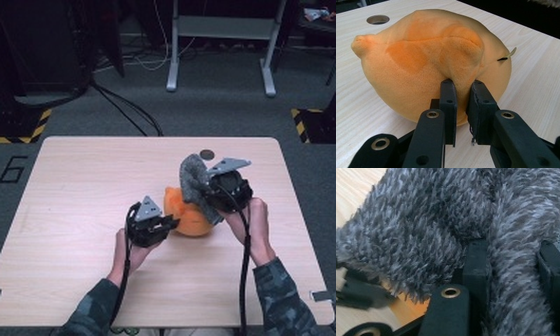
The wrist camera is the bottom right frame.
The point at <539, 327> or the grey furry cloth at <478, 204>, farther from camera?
grey furry cloth at <478, 204>
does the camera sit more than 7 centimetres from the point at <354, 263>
yes
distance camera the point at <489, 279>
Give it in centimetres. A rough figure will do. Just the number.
9
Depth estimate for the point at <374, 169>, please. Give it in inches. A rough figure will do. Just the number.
15
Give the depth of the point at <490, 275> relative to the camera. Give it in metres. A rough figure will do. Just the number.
0.09
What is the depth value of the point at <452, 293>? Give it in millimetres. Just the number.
74
